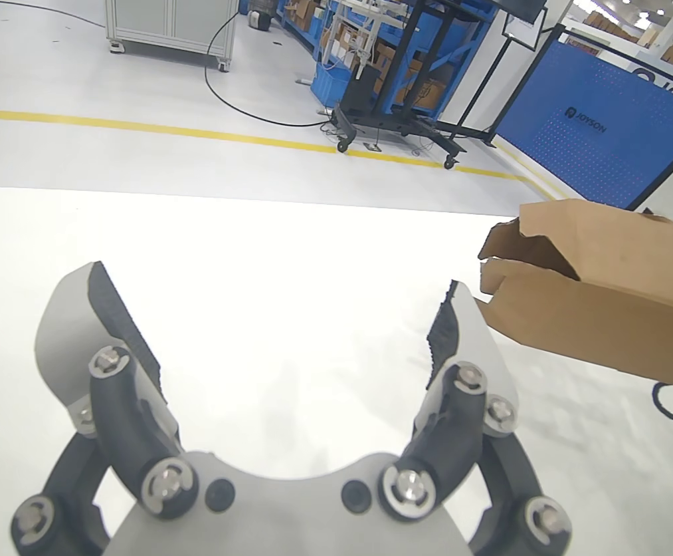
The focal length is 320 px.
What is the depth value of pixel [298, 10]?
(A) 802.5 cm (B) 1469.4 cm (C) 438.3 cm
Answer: C
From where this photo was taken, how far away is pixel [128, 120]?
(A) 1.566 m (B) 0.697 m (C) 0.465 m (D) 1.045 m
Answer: A
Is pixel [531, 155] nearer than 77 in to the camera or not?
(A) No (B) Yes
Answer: A
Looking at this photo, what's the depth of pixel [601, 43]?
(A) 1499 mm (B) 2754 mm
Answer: B
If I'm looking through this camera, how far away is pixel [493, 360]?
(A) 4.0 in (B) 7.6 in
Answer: A
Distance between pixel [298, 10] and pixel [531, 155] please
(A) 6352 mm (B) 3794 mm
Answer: B
